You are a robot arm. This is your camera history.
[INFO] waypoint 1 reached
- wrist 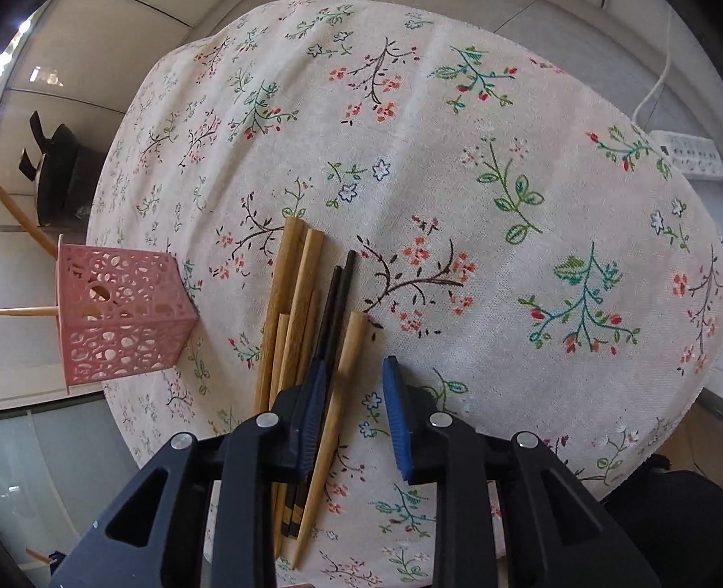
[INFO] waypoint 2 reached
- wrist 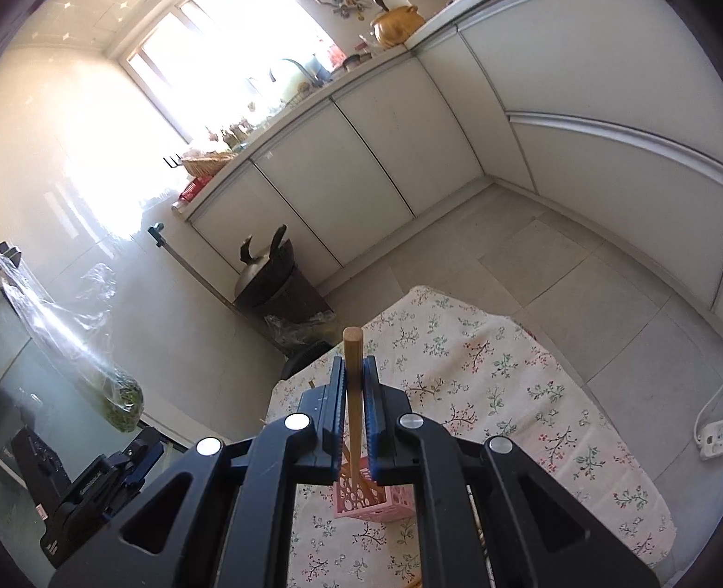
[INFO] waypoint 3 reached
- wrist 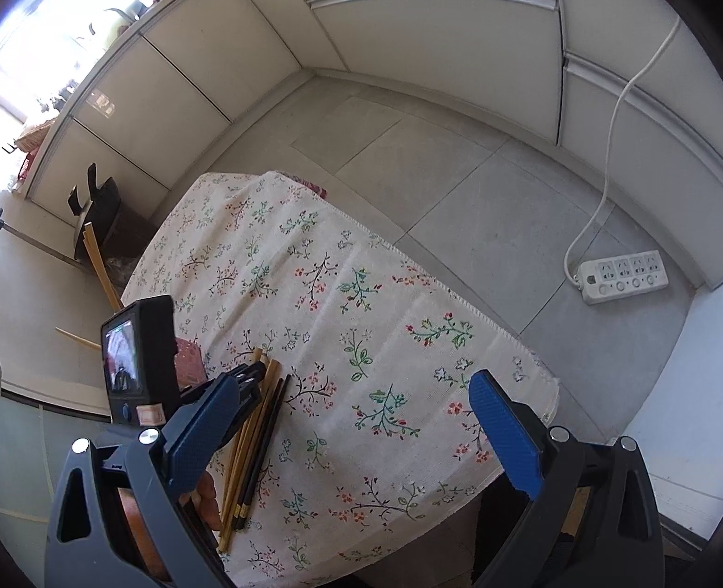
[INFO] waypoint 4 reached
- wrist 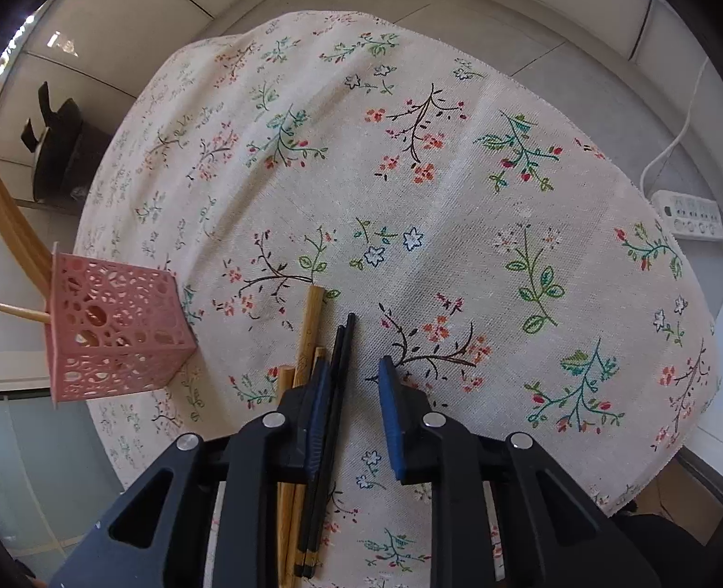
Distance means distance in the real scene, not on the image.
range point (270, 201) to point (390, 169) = 69 mm
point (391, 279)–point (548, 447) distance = 107 mm
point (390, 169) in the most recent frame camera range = 125 mm
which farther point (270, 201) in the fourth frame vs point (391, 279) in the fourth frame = point (270, 201) in the fourth frame
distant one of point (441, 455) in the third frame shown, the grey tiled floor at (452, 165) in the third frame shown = the grey tiled floor at (452, 165) in the third frame shown
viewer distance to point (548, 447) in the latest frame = 94 mm
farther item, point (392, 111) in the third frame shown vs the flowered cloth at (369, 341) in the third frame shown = point (392, 111) in the third frame shown
